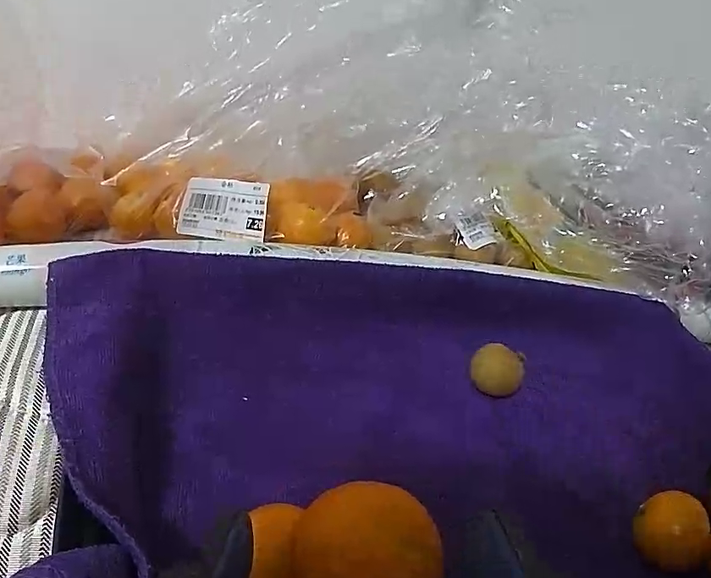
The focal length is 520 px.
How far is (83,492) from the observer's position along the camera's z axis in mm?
125

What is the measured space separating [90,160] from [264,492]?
265 millimetres

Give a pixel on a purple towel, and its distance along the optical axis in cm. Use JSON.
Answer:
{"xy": [334, 374], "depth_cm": 23.3}

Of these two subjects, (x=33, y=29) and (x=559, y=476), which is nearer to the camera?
(x=559, y=476)

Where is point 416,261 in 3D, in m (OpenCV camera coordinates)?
(0.032, -0.015, 0.274)

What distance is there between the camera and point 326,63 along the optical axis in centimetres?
32.1

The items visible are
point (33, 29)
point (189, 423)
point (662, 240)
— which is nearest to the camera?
point (189, 423)

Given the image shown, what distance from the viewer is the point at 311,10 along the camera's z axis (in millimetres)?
299

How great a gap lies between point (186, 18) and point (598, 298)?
0.311 metres

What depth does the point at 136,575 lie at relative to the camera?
11.5 centimetres

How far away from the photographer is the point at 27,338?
22.2 cm

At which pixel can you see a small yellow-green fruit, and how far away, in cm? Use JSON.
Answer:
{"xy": [497, 370], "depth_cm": 24.2}

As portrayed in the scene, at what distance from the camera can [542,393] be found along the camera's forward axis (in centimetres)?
25.3

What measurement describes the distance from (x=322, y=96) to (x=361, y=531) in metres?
0.282

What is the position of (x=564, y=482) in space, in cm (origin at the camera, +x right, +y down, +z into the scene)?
(9.3, 8.2, 20.4)

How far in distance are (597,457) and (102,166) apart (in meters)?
0.346

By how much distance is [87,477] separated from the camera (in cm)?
13.0

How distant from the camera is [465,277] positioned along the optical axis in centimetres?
27.3

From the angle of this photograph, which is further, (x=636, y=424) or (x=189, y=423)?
(x=636, y=424)
